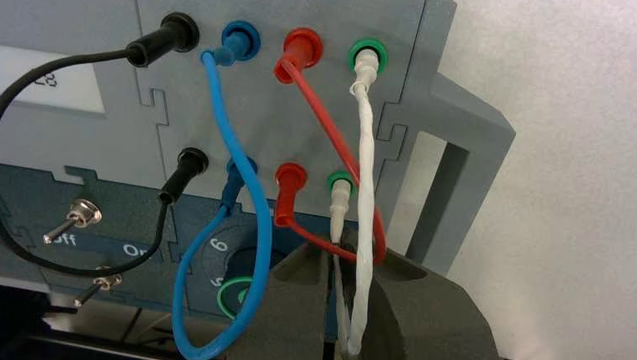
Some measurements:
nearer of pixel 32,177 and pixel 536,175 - pixel 32,177
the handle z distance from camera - 149 mm
